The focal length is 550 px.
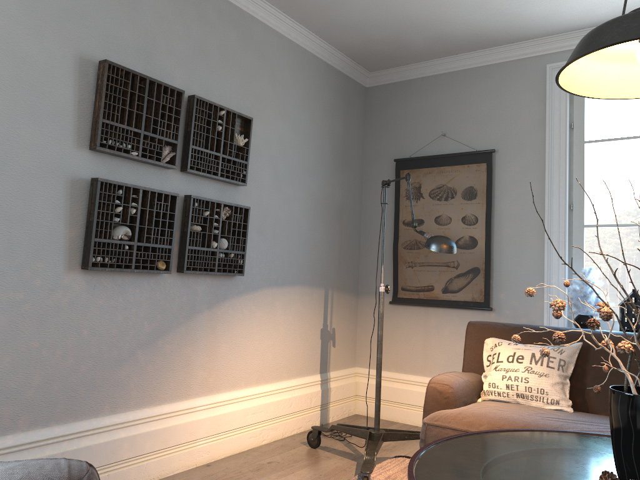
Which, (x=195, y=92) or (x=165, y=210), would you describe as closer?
(x=165, y=210)

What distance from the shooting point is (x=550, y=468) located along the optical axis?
168cm

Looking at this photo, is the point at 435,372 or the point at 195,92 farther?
the point at 435,372

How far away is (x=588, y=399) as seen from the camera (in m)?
2.88

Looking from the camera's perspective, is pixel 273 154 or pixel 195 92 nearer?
pixel 195 92

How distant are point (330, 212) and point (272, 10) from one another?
146cm

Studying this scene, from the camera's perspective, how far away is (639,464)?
4.81ft

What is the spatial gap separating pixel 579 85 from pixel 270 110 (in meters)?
2.16

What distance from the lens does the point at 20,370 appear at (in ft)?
7.41

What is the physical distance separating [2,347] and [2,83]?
105 cm

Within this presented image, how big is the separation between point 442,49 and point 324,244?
5.43 ft

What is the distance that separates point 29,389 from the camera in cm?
229

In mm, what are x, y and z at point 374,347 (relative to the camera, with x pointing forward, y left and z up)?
(4358, -425, -876)

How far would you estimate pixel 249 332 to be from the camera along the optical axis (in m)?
3.40

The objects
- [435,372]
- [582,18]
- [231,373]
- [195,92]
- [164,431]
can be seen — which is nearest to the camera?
[164,431]

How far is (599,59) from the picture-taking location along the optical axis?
1.77 metres

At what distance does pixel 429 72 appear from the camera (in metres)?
4.28

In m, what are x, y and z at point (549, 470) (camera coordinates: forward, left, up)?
(1.66, -0.69, -0.70)

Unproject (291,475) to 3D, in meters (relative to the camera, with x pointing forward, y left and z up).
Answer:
(2.92, 0.15, -1.26)

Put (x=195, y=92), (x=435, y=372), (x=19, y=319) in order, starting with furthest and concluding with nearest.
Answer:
1. (x=435, y=372)
2. (x=195, y=92)
3. (x=19, y=319)

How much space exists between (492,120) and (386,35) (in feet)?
3.19

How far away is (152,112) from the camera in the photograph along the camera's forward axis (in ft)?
8.96

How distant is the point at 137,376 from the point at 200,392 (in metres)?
0.45
